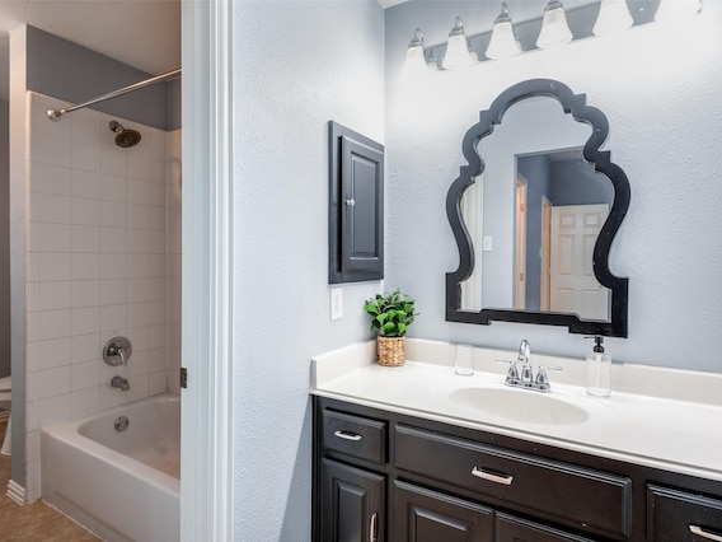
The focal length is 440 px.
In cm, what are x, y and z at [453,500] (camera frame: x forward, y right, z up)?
(129, 27, -68)

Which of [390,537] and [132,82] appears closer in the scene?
[390,537]

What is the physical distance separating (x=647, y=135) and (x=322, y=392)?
4.74ft

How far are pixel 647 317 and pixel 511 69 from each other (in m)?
1.07

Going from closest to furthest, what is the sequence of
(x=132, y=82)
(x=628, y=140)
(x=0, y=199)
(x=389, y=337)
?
(x=628, y=140) < (x=389, y=337) < (x=132, y=82) < (x=0, y=199)

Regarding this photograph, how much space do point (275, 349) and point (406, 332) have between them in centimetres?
76

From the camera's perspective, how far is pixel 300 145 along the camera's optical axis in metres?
1.50

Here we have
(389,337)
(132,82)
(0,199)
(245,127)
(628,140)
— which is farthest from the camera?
(0,199)

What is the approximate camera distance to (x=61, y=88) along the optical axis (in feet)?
7.67

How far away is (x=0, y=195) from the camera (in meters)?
3.25

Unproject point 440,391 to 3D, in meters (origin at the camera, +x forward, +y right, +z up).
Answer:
(1.54, 0.28, -0.42)

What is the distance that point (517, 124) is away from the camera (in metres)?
1.74

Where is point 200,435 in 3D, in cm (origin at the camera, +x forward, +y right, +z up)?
(124, -46, -47)

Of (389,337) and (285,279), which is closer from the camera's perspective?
(285,279)

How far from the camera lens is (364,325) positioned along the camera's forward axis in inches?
74.5

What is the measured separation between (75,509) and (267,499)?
4.41 feet

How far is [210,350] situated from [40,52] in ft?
6.89

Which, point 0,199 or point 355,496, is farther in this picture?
point 0,199

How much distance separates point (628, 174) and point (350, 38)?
3.88 feet

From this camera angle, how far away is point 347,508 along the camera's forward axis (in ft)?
4.88

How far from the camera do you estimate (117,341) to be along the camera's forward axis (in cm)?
260

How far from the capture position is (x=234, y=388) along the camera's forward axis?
4.06 feet

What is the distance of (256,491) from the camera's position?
1334 mm
